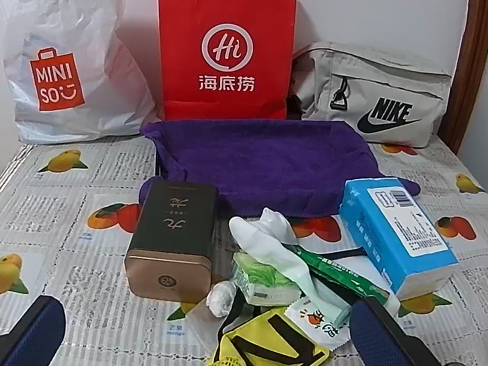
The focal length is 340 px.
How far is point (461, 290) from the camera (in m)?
0.34
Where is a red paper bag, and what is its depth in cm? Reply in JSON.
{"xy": [225, 50], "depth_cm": 53.2}
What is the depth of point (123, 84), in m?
0.52
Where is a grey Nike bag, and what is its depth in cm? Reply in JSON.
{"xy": [374, 93], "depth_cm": 55.8}
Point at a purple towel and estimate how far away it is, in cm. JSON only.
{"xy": [263, 161], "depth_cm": 53.8}
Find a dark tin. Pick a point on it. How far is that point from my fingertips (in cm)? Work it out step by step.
Where the fingertips would meet: pixel (207, 290), depth ≈ 13.1 cm
Dark tin: pixel (172, 237), depth ≈ 32.2 cm
Forward = object depth - fingertip depth = 32.2 - 13.1 = 19.1 cm
Right of the fingertips ≈ -3.4 cm
Down from the fingertips ≈ -0.1 cm
Distance = √(forward² + right² + down²) = √(19.1² + (-3.4)² + (-0.1)²) = 19.4 cm
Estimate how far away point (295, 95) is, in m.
0.61
